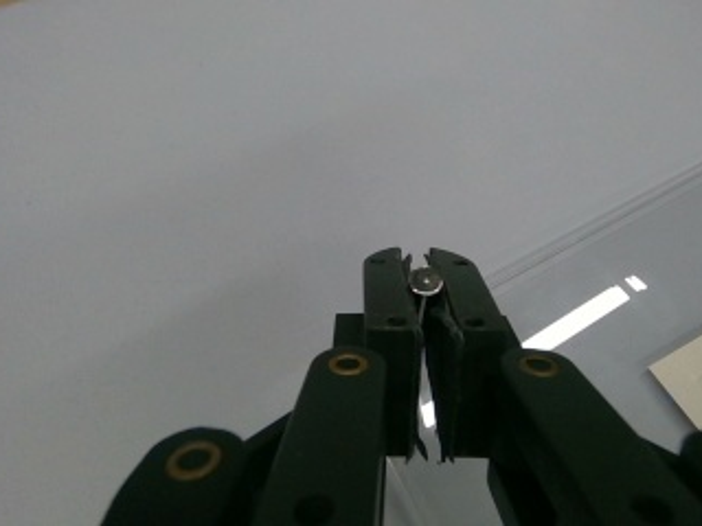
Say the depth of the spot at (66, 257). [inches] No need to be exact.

about 7 in

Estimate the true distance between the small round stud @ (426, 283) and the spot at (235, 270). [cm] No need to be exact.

about 9 cm

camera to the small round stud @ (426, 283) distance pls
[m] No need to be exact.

about 0.09 m

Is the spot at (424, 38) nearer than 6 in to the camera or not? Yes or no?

no

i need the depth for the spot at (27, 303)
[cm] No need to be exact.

about 16 cm

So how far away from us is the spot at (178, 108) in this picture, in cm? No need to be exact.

about 20 cm

